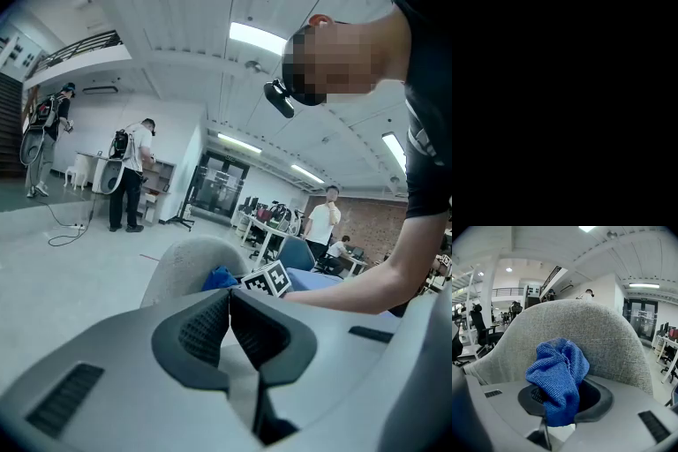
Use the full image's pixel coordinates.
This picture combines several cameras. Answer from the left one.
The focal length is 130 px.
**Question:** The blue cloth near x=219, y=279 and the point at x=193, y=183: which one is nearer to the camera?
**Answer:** The blue cloth near x=219, y=279

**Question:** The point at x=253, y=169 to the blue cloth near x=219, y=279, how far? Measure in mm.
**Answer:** About 4823 mm

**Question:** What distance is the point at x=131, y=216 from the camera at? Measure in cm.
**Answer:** About 187.4 cm

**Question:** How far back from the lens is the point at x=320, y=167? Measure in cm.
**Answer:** About 346.4 cm

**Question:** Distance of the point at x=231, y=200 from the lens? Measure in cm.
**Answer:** About 471.8 cm

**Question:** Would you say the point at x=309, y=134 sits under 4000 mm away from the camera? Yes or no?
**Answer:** Yes

